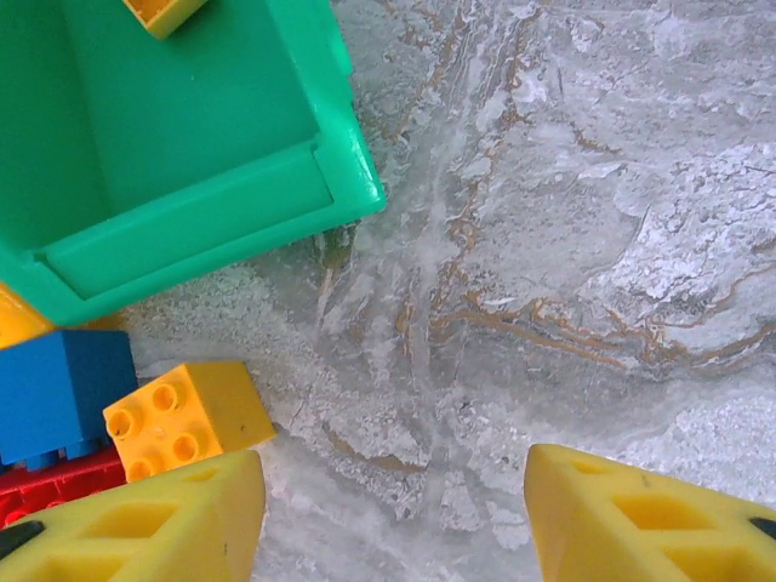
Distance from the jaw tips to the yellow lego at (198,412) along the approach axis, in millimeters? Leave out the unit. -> 43
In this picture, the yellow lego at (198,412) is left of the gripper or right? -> left
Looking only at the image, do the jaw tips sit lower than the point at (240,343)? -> Yes.
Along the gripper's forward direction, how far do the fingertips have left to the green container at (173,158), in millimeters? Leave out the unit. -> 129
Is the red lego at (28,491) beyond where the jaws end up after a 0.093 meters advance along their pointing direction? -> No.
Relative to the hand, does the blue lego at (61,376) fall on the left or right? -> left
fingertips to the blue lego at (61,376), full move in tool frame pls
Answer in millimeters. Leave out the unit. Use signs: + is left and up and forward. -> (+111, -21, +62)
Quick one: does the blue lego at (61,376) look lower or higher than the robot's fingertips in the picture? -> Higher.
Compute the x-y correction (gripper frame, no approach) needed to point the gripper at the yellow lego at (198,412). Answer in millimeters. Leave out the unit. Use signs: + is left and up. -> (+58, -21)
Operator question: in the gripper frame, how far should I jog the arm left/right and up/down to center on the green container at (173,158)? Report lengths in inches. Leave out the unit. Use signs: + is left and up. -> (+3.5, +1.5)
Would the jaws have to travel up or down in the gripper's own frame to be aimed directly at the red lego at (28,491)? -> down
